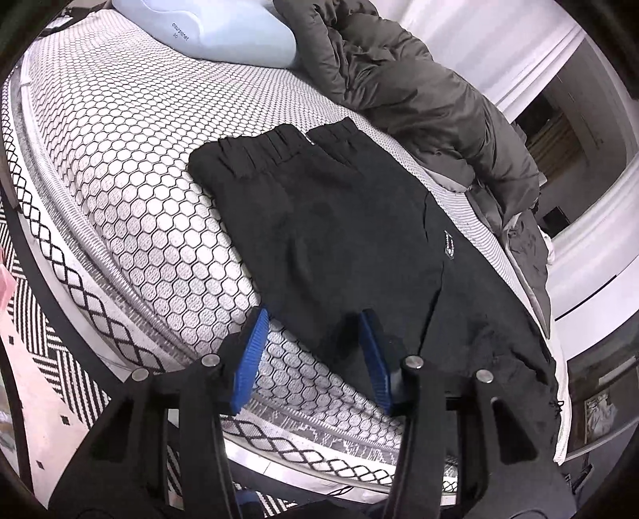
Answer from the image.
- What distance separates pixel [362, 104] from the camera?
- ~57cm
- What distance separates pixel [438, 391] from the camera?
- ~6cm
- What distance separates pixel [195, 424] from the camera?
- ~5cm
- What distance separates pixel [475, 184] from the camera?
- ~77cm
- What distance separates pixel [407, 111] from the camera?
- ~55cm
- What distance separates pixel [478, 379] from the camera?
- ~7cm
